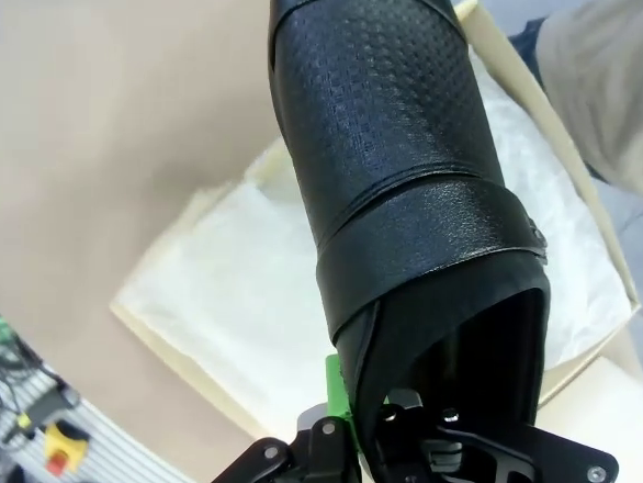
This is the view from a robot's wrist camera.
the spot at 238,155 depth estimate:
365 mm
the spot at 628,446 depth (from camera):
341 mm
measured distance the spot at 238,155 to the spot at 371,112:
277 mm
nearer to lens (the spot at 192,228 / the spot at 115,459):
The spot at 192,228
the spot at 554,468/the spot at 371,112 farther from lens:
The spot at 371,112
